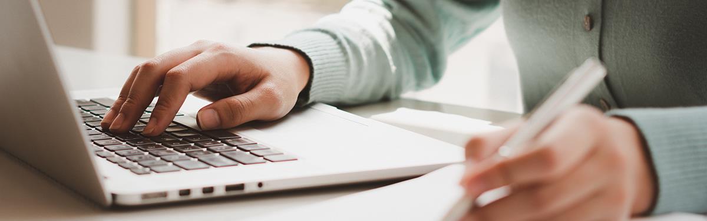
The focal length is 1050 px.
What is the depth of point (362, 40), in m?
1.058
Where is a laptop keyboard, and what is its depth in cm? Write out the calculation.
Position in the image: (171, 144)
Endpoints: (86, 132), (296, 160)
Apparent size = sqrt((296 - 86)^2 + (160 - 132)^2) = 212 px
Physical size ≈ 14.5 cm
Depth = focal length * physical size / apparent size = 1050 * 14.5 / 212 = 71.8 cm
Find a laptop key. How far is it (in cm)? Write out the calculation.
Position in the image: (243, 157)
Endpoints: (220, 153), (264, 161)
Apparent size = sqrt((264 - 220)^2 + (161 - 153)^2) = 45 px
Physical size ≈ 3.0 cm
Depth = focal length * physical size / apparent size = 1050 * 3.0 / 45 = 70.0 cm
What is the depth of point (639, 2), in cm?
89.4
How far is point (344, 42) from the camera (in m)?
1.032
